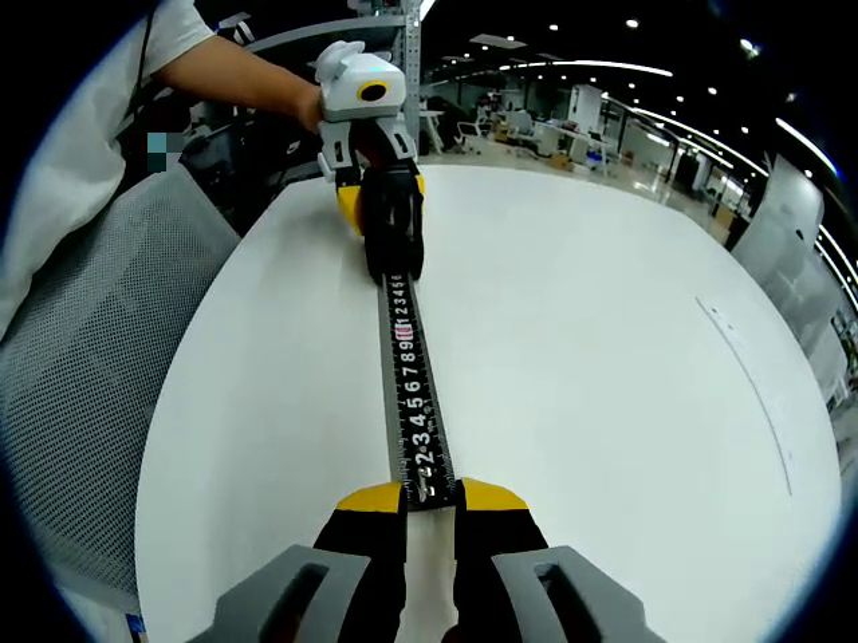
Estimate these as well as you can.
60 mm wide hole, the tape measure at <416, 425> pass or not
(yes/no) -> Yes
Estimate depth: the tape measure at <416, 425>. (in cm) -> 13.3 cm
